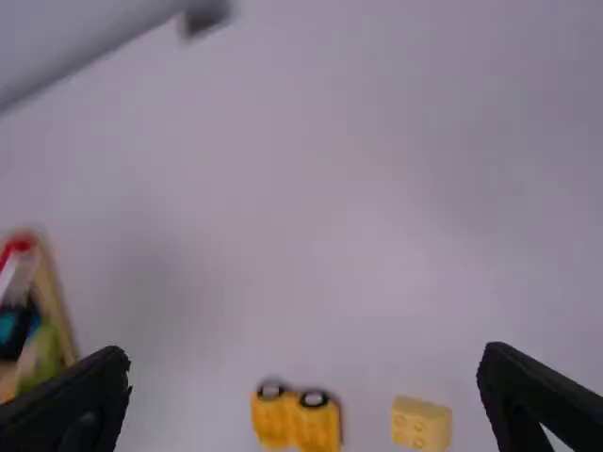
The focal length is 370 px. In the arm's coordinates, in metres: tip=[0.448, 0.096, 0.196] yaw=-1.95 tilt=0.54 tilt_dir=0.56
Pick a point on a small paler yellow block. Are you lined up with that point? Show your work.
Small paler yellow block: at (421, 425)
Where the gripper would land: (430, 234)
Gap right in the picture ≈ 0.001 m
Gap up in the picture ≈ -0.161 m
Picture right, in the arm's axes = (cos(yaw), sin(yaw)) = (cos(-1.95), sin(-1.95)) = (-0.370, -0.929)
Picture up, in the arm's axes = (-sin(yaw), cos(yaw)) = (0.929, -0.370)
Move = gap right × picture right + gap up × picture up = 0.001 × (-0.370, -0.929) + (-0.161) × (0.929, -0.370) = (-0.150, 0.059) m
Target = tip + move = (0.448, 0.096) + (-0.150, 0.059) = (0.298, 0.155) m
Distance to move = √((-0.150)² + 0.059²) = 0.161 m
Lined up (within 0.02 m)? 0.161 ≥ 0.02, so no
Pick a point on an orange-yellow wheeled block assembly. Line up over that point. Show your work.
Orange-yellow wheeled block assembly: at (294, 420)
Where the gripper would land: (430, 234)
Gap right in the picture ≈ -0.119 m
Gap up in the picture ≈ -0.188 m
Picture right, in the arm's axes = (cos(yaw), sin(yaw)) = (cos(-1.95), sin(-1.95)) = (-0.370, -0.929)
Picture up, in the arm's axes = (-sin(yaw), cos(yaw)) = (0.929, -0.370)
Move = gap right × picture right + gap up × picture up = -0.119 × (-0.370, -0.929) + (-0.188) × (0.929, -0.370) = (-0.131, 0.180) m
Target = tip + move = (0.448, 0.096) + (-0.131, 0.180) = (0.317, 0.276) m
Distance to move = √((-0.131)² + 0.180²) = 0.223 m
Lined up before the move (within 0.02 m)? 0.223 ≥ 0.02, so no
